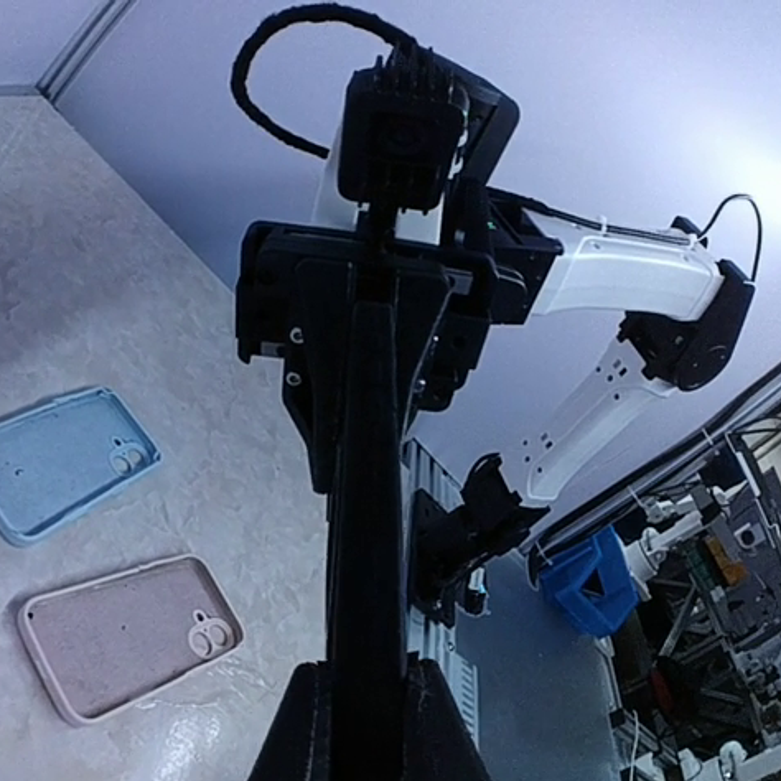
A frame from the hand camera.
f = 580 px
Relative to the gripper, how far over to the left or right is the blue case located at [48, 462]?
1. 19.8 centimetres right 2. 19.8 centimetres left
2
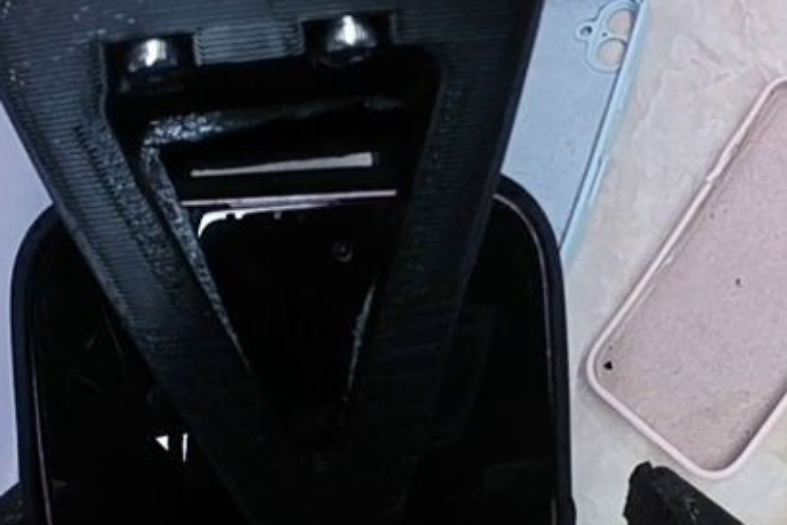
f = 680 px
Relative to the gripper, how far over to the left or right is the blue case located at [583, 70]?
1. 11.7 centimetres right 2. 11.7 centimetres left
1
